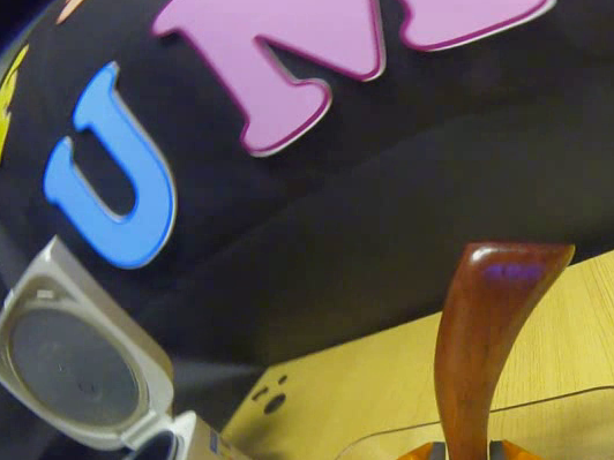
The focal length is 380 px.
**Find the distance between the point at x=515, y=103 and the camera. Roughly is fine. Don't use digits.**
Twelve inches

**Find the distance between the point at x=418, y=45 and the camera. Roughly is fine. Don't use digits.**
Twelve inches

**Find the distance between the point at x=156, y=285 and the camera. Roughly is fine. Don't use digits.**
Twenty-four inches

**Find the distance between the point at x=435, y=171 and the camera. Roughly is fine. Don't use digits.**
Fifteen inches

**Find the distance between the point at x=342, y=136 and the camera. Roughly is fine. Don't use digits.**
Fifteen inches

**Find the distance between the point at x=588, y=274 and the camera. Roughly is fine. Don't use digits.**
Thirteen inches

